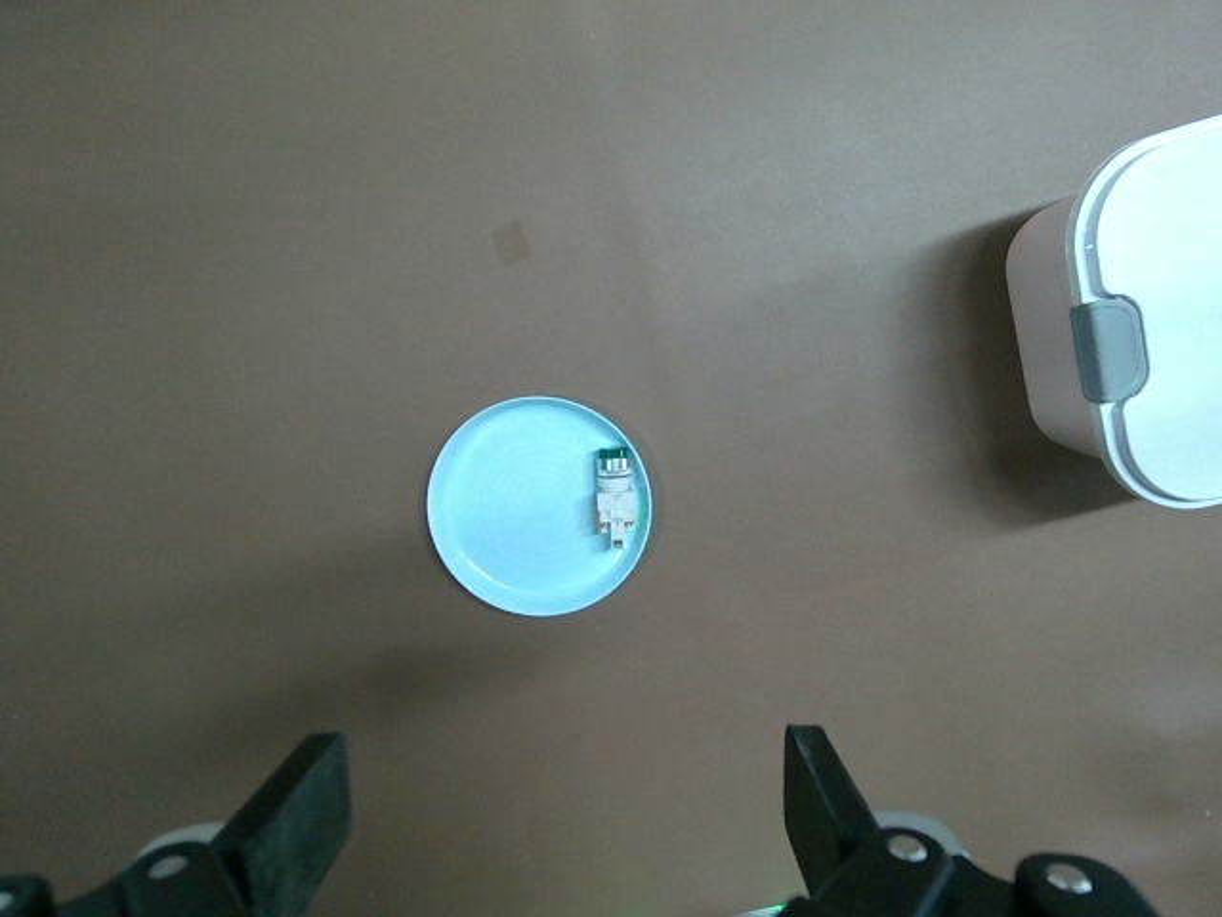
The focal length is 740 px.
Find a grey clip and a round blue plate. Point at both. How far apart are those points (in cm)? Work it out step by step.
Grey clip: pixel (1110, 350), depth: about 45.6 cm
Round blue plate: pixel (516, 512), depth: about 62.4 cm
Difference across the image: about 40.6 cm
Depth difference = 62.4 - 45.6 = 16.8 cm
Total distance = sqrt(difference across the image^2 + depth difference^2) = sqrt(40.6^2 + 16.8^2) = 43.9 cm
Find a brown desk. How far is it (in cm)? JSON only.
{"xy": [285, 228], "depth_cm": 58.8}
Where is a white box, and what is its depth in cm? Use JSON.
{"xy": [1144, 323], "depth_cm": 45.3}
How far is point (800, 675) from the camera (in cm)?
65.0
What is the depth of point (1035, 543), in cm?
63.4
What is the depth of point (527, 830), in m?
0.670
